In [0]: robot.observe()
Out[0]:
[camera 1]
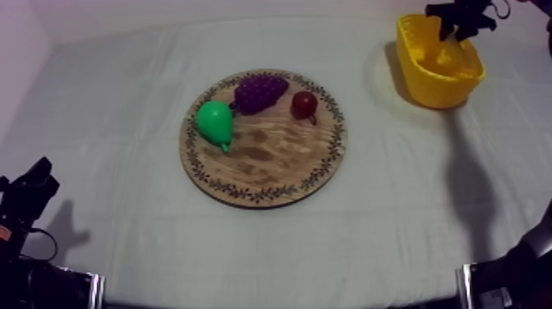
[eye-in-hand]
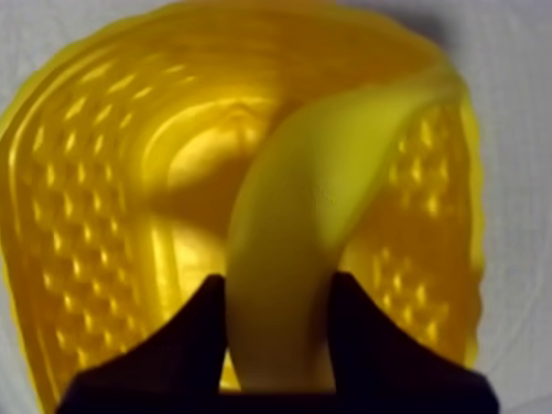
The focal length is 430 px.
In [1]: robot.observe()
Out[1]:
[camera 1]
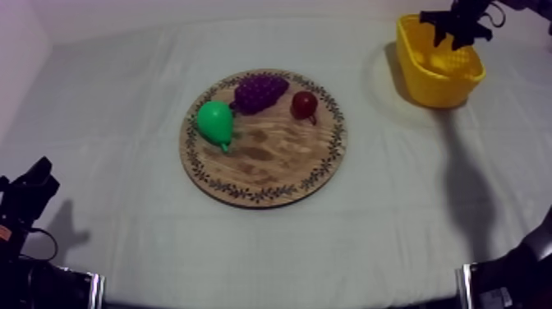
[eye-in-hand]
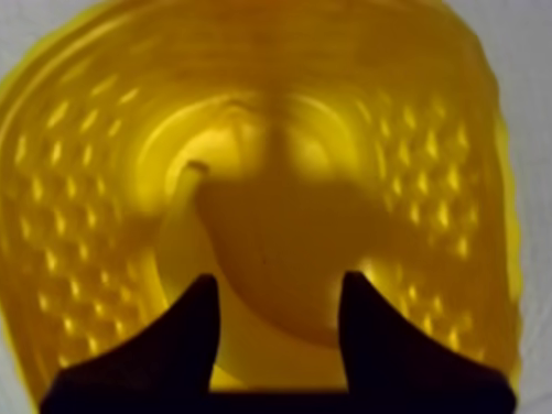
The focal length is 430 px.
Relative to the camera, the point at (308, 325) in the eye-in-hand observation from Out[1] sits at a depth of 23.4 cm.
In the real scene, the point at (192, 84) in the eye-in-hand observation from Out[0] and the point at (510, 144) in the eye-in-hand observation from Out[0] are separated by 19.3 cm, point to point.
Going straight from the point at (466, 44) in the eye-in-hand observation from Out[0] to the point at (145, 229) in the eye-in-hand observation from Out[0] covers 22.0 cm.
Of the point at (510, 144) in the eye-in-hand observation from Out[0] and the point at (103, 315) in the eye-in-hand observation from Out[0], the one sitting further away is the point at (510, 144) in the eye-in-hand observation from Out[0].
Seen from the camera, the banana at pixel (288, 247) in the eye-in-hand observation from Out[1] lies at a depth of 23.1 cm.
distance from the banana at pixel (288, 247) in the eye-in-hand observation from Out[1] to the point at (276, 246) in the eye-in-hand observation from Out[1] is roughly 0.7 cm
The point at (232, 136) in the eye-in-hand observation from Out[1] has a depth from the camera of 22.6 cm.
